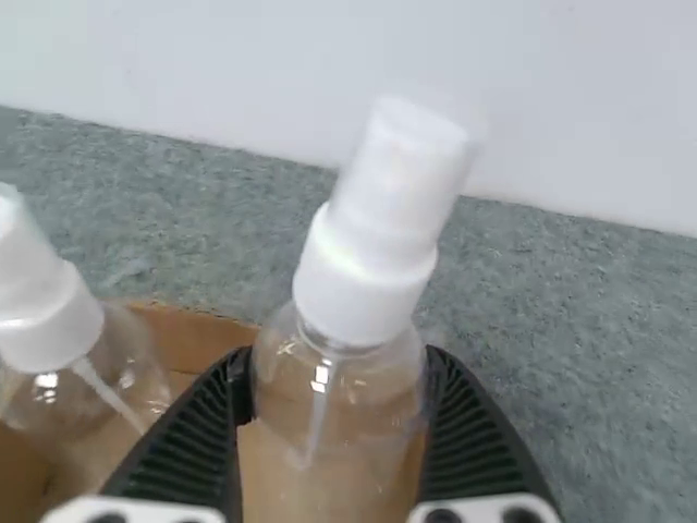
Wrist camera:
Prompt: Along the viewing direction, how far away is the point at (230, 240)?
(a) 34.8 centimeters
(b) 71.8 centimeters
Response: (a)

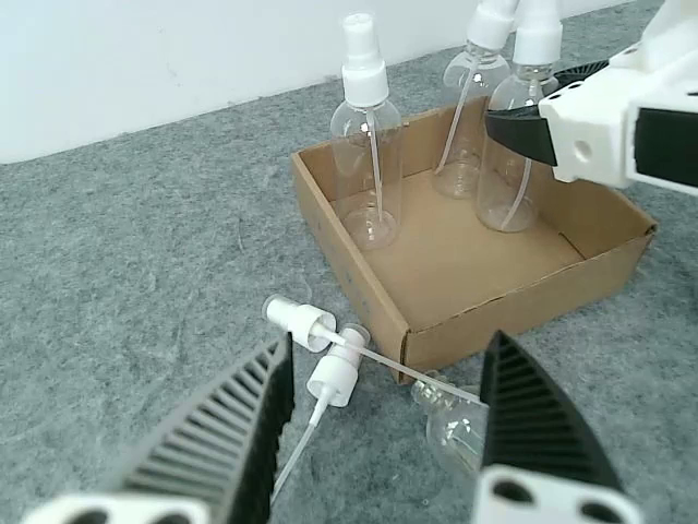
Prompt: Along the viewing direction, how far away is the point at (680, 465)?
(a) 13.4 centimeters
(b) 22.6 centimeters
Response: (b)

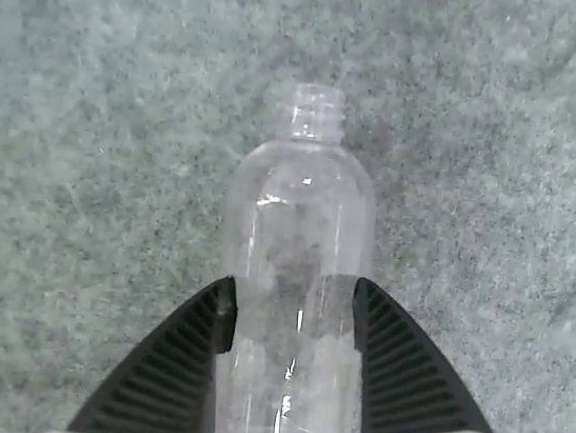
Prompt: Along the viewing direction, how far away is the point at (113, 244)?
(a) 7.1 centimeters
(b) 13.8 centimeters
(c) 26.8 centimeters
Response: (b)

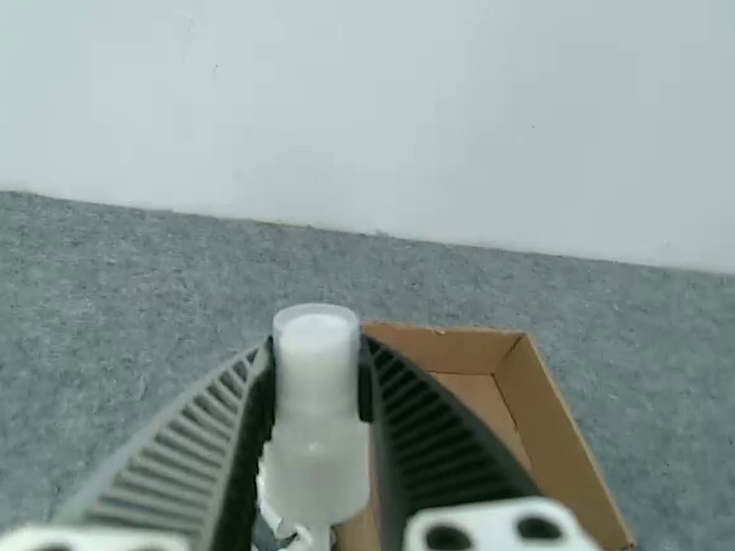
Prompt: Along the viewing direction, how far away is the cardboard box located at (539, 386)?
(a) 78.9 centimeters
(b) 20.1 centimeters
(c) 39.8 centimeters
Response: (c)

